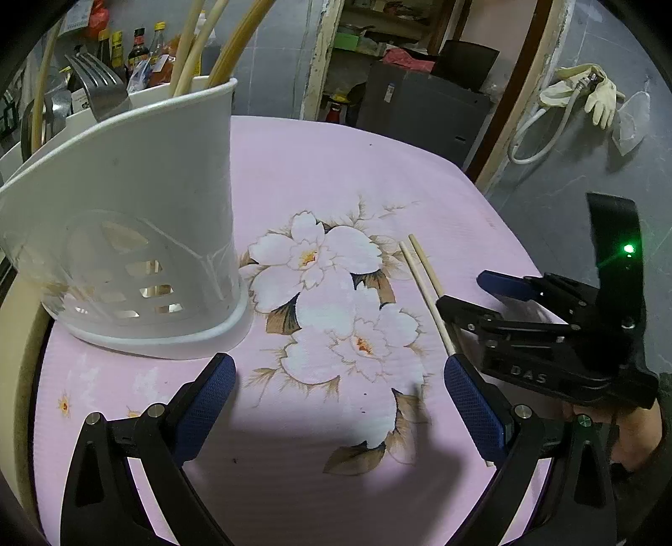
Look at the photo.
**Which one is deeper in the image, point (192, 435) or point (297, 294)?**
Point (297, 294)

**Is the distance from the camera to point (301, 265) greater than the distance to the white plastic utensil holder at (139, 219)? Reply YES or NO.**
YES

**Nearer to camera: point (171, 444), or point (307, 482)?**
Point (171, 444)

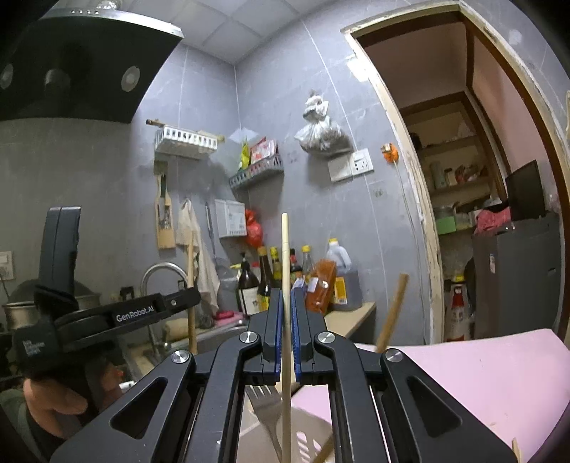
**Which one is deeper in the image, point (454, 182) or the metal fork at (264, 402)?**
Point (454, 182)

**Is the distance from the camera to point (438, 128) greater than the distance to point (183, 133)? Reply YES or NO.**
YES

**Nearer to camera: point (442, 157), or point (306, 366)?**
Point (306, 366)

